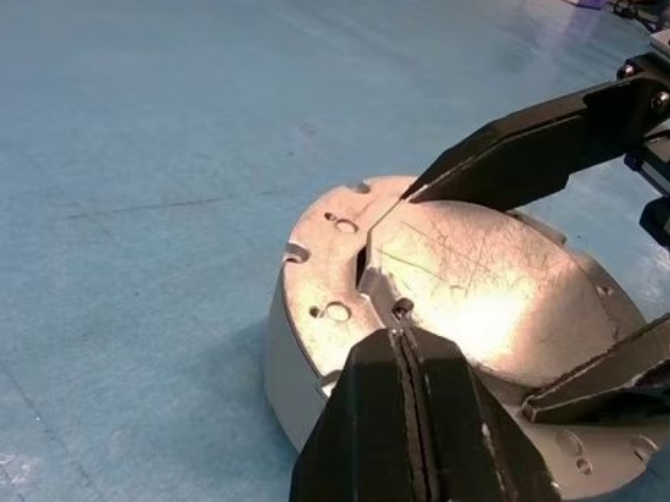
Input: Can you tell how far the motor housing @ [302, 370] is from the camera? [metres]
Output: 0.106 metres
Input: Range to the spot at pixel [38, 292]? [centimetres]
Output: 14.4 centimetres
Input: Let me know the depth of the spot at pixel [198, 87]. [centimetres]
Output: 27.2 centimetres
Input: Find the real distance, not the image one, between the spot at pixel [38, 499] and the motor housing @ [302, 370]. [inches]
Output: 2.2 inches
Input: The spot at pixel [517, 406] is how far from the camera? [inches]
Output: 4.3 inches
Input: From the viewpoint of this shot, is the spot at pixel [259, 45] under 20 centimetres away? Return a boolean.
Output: False
